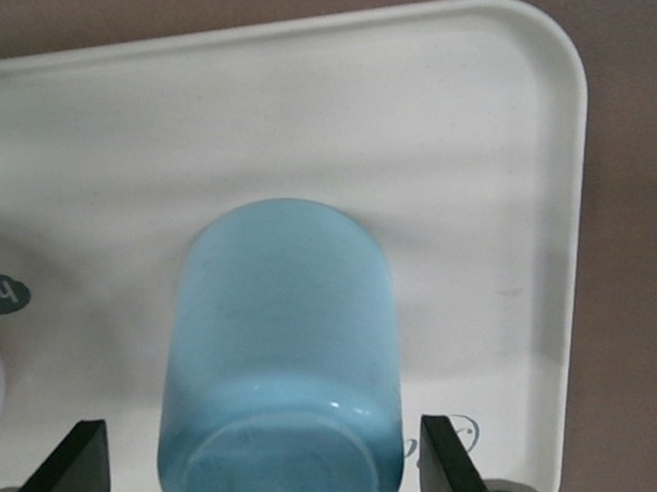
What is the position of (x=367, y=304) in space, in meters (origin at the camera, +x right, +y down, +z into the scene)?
(0.011, 0.016, 0.156)

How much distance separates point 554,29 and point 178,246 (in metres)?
0.135

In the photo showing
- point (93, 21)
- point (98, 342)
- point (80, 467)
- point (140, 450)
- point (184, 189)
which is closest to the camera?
point (80, 467)

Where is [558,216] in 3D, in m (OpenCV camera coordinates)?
(0.078, -0.010, 0.194)

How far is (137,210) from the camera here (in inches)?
7.19

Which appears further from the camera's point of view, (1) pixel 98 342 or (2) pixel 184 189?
(1) pixel 98 342

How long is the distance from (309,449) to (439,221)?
3.80 inches

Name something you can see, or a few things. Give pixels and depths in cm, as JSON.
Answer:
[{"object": "light blue cup", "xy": [278, 377], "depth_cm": 12.0}]

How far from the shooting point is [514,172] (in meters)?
0.186

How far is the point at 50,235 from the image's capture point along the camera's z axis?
0.184 m

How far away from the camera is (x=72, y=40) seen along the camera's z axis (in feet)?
0.524

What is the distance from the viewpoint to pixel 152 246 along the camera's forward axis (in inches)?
7.42

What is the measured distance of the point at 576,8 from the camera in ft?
0.549

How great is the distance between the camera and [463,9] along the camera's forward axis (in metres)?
0.163

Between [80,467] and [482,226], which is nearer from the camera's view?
[80,467]

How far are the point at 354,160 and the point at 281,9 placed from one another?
0.051 metres

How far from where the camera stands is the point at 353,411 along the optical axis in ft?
0.396

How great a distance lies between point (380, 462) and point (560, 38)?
0.423 ft
